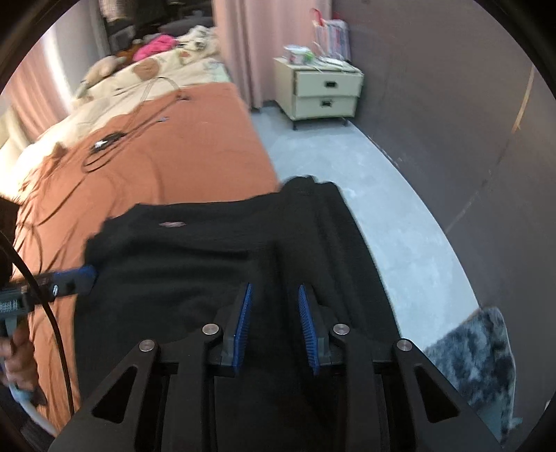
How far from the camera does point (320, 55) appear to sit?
1137mm

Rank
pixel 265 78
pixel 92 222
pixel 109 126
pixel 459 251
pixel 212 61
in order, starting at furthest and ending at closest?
1. pixel 265 78
2. pixel 212 61
3. pixel 459 251
4. pixel 109 126
5. pixel 92 222

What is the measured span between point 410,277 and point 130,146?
3.495 feet

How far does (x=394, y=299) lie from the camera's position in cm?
66.1

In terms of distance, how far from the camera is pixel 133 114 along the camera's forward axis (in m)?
0.592

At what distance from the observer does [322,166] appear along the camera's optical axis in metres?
1.031

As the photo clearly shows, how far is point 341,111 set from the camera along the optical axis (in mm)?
1218

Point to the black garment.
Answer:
[194, 264]

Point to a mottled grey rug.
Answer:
(480,355)

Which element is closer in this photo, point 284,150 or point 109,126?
point 109,126

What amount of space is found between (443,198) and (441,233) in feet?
0.549

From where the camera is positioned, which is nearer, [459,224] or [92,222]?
[92,222]

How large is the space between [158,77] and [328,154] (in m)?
1.183

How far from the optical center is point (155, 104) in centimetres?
62.3

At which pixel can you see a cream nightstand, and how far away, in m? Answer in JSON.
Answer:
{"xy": [323, 93], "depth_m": 1.084}

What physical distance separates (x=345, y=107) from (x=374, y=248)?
990 mm

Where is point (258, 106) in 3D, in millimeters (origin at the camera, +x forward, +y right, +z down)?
(1348, -119, -924)

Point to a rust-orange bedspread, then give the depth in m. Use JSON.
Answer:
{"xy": [194, 145], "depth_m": 0.464}

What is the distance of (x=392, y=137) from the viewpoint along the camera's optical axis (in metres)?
0.976

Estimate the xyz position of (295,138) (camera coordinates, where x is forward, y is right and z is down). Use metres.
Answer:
(1.168, 0.116, -0.563)

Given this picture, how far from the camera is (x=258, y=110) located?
1.398m
